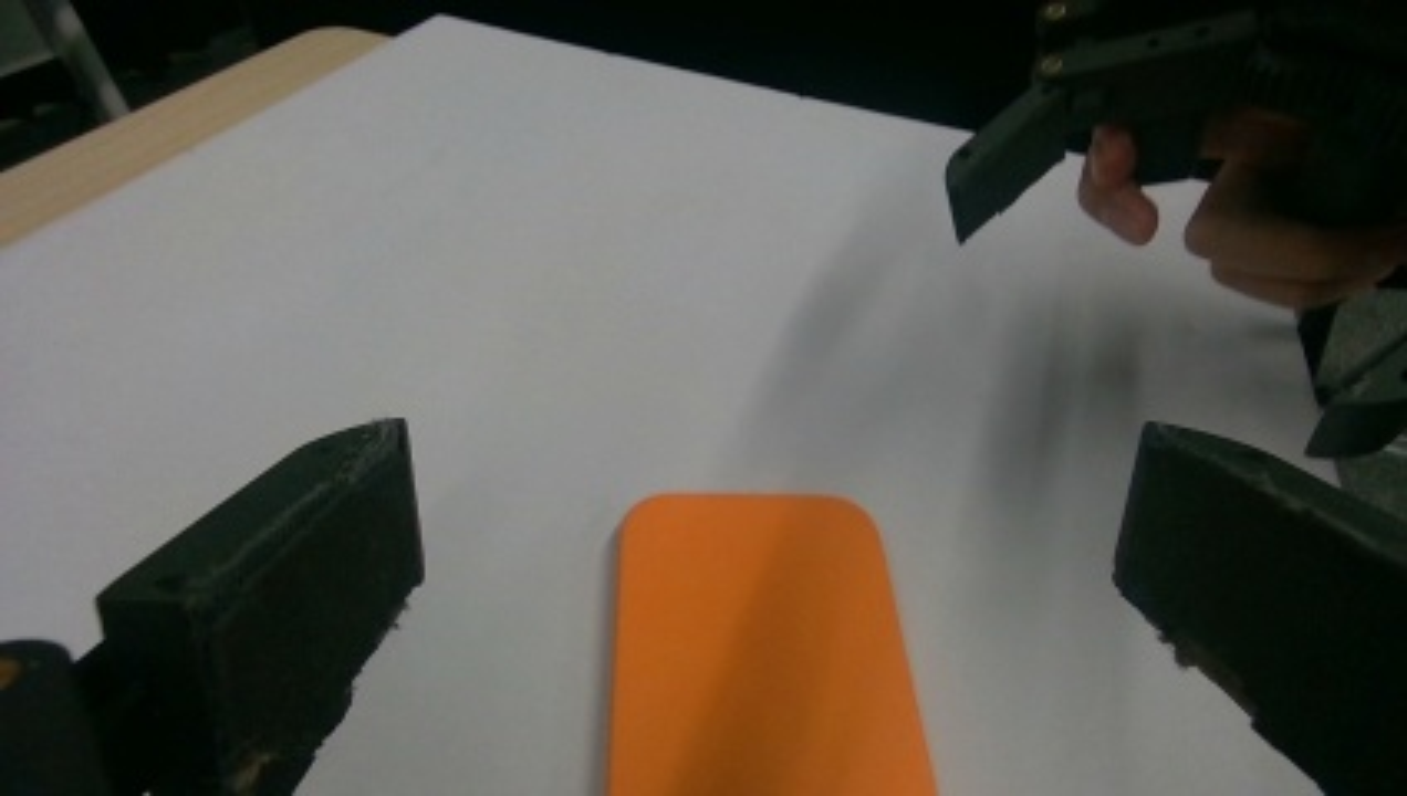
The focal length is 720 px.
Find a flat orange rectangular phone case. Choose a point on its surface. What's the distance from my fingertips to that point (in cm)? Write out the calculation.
Where the fingertips would meet: pixel (765, 446), depth ≈ 11.4 cm
Flat orange rectangular phone case: pixel (764, 638), depth ≈ 18.4 cm
Ahead = object depth - fingertip depth = 18.4 - 11.4 = 7.0 cm
Right of the fingertips ≈ 0.6 cm
Down from the fingertips ≈ 5.4 cm
Total distance = √(ahead² + right² + down²) = √(7.0² + 0.6² + 5.4²) = 8.9 cm
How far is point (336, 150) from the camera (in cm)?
34.7
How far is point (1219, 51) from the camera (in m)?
0.174
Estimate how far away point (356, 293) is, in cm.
28.0
